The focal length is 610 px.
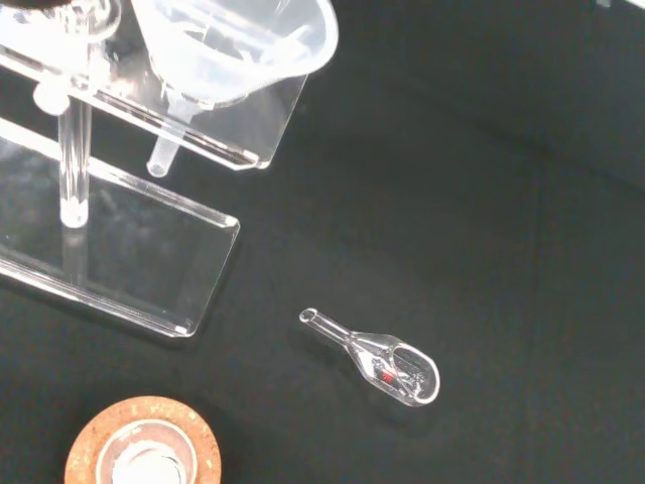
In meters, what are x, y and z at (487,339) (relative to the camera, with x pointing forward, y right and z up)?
(0.483, 0.126, -0.075)

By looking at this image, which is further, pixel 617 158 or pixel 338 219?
pixel 617 158

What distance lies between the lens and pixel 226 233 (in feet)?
1.468

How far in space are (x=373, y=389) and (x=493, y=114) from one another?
0.326 meters

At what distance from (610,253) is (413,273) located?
21.4cm

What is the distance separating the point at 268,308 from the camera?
0.431 meters

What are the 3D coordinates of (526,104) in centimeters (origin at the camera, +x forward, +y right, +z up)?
(64.2, 20.8, 14.4)

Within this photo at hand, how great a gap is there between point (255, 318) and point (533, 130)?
0.367m

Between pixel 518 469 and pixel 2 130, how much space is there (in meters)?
0.428

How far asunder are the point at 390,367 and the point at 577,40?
0.514 metres

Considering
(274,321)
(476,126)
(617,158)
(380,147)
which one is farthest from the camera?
(617,158)

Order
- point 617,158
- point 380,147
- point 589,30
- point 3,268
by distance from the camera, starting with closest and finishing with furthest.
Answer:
point 3,268 < point 380,147 < point 617,158 < point 589,30

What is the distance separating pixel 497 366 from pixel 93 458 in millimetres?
295

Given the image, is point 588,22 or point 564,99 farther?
point 588,22

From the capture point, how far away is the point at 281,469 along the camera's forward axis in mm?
382

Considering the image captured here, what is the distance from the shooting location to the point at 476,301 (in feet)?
1.627

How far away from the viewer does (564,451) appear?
45.8cm

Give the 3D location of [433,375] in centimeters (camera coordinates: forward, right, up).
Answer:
(43.5, 7.6, -9.4)

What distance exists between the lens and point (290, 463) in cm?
38.6

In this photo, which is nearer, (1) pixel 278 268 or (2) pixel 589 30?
(1) pixel 278 268

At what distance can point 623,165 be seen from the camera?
64.8cm

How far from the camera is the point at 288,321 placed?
0.432 m

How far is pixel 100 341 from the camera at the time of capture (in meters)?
0.382
